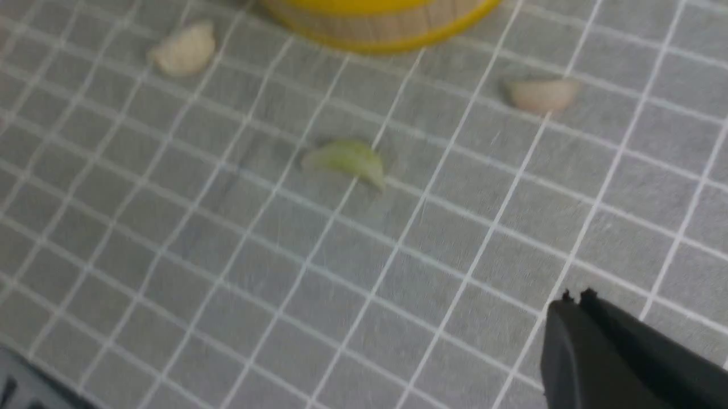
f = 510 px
For the pinkish dumpling @ [541, 92], the width is 1 inch.
The Euclidean distance from the greenish dumpling @ [346, 162] to the pinkish dumpling @ [541, 92] measures 5 inches.
